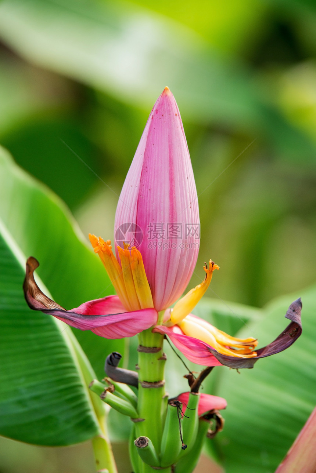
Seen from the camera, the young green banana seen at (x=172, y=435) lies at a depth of 36.8 centimetres.
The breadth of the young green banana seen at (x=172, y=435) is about 1.1 centimetres.
